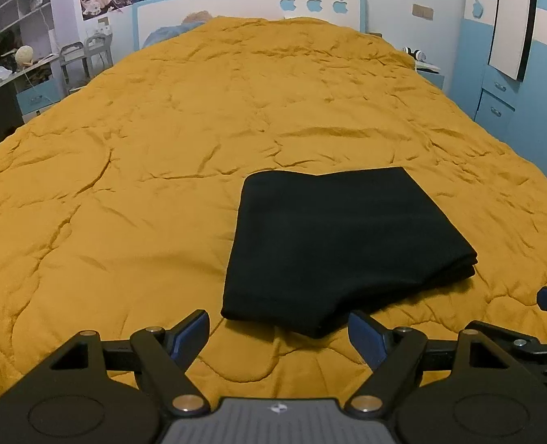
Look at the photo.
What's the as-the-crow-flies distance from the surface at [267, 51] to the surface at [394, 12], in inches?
approximately 46.5 inches
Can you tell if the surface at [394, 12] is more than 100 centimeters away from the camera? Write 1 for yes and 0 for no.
1
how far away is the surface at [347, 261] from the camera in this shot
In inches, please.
approximately 10.9 inches
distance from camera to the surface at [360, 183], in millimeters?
approximately 389 millimeters
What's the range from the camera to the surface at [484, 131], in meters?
approximately 0.672 meters
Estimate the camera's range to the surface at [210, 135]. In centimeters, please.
approximately 59.9 centimeters
